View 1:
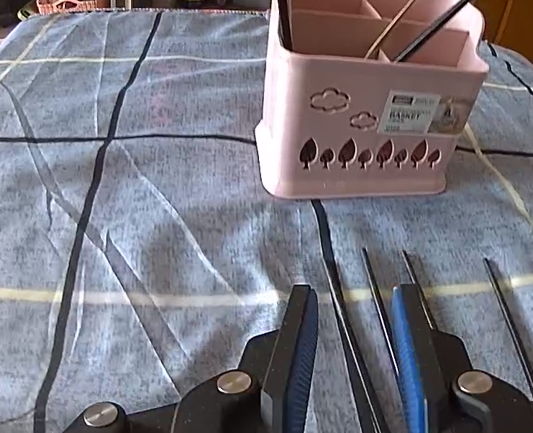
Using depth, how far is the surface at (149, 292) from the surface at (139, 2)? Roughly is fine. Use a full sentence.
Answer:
Taking depth into account, the surface at (149, 292) and the surface at (139, 2) are 129 centimeters apart.
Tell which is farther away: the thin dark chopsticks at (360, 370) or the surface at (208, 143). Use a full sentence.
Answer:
Of the two, the thin dark chopsticks at (360, 370) and the surface at (208, 143), the farther is the surface at (208, 143).
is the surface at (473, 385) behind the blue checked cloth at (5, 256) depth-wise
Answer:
No.
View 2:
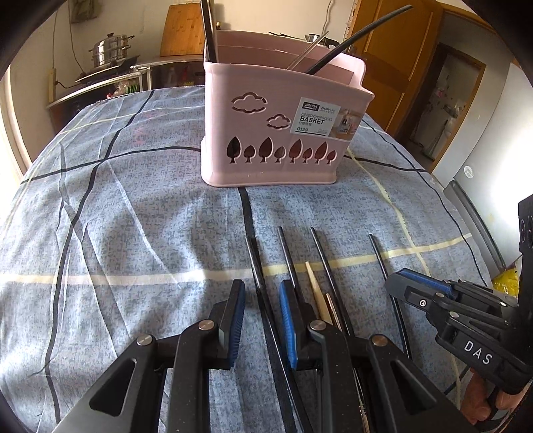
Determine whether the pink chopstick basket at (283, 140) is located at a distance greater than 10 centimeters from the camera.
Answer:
Yes.
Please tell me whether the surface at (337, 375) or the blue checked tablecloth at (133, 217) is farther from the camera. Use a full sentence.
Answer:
Of the surface at (337, 375) and the blue checked tablecloth at (133, 217), the one with the larger depth is the blue checked tablecloth at (133, 217).
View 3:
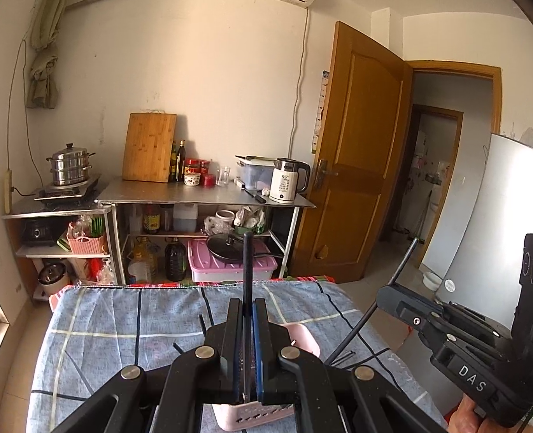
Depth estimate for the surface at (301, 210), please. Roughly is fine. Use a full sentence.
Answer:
The picture puts the surface at (301, 210) at a depth of 154 centimeters.
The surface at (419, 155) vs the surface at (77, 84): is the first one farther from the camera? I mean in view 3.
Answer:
Yes.
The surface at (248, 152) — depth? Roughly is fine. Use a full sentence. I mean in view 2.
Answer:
Relative to the camera, the surface at (248, 152) sits at a depth of 17 centimeters.
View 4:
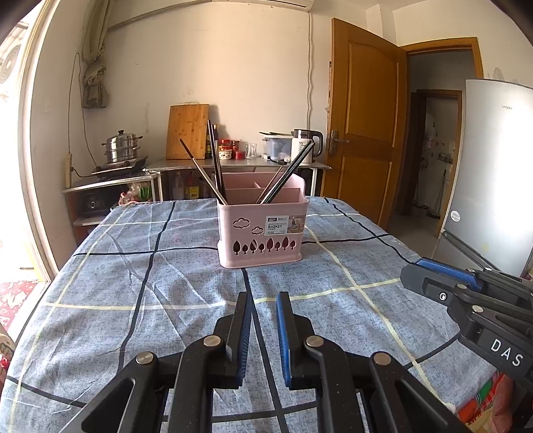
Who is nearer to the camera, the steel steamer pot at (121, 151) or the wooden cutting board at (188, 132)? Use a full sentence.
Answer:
Comparing the steel steamer pot at (121, 151) and the wooden cutting board at (188, 132), the smaller distance from the camera belongs to the steel steamer pot.
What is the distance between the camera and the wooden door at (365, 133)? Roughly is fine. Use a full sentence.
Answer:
Measured from the camera, the wooden door at (365, 133) is 152 centimeters away.
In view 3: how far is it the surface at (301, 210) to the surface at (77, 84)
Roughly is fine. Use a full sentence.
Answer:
Going straight from the surface at (301, 210) to the surface at (77, 84) covers 173 centimeters.
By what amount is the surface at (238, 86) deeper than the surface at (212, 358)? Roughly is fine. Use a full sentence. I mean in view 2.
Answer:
Along the optical axis, the surface at (238, 86) is offset behind the surface at (212, 358) by 5 centimeters.
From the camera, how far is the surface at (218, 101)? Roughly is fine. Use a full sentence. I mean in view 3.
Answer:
The surface at (218, 101) has a depth from the camera of 142 centimeters.
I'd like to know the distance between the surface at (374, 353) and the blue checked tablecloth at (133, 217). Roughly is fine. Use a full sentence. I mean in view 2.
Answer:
The direct distance between the surface at (374, 353) and the blue checked tablecloth at (133, 217) works out to 18 centimeters.
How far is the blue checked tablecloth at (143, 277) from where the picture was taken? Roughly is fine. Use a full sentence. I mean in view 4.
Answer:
In camera coordinates, the blue checked tablecloth at (143, 277) has a depth of 31 centimeters.
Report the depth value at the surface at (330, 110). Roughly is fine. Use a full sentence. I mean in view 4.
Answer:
Looking through the camera, the surface at (330, 110) is about 141 centimeters away.
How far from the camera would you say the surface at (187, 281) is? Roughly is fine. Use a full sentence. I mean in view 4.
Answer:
The surface at (187, 281) lies at roughly 31 centimeters from the camera.
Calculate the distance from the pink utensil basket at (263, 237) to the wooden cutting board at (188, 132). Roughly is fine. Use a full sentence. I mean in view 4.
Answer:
The wooden cutting board at (188, 132) lies at a distance from the pink utensil basket at (263, 237) of about 147 centimeters.
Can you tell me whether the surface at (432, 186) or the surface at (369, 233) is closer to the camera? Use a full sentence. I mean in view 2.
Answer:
Between the surface at (369, 233) and the surface at (432, 186), the nearer to the camera turns out to be the surface at (369, 233).
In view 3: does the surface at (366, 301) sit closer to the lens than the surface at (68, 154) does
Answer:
No.
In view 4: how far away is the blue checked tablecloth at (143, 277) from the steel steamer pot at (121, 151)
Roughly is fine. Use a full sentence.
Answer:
Measured point to point, the steel steamer pot at (121, 151) and the blue checked tablecloth at (143, 277) are 130 centimeters apart.
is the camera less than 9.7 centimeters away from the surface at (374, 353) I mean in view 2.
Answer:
Yes.
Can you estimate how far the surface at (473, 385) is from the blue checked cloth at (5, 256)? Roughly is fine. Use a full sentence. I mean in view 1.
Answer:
The distance separating the blue checked cloth at (5, 256) and the surface at (473, 385) is roughly 28 centimeters.
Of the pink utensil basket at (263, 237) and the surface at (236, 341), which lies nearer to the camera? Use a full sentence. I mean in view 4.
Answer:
Comparing how far the pink utensil basket at (263, 237) and the surface at (236, 341) are from the camera, the nearer is the surface at (236, 341).
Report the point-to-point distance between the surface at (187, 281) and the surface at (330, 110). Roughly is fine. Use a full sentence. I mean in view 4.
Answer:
The direct distance between the surface at (187, 281) and the surface at (330, 110) works out to 152 centimeters.
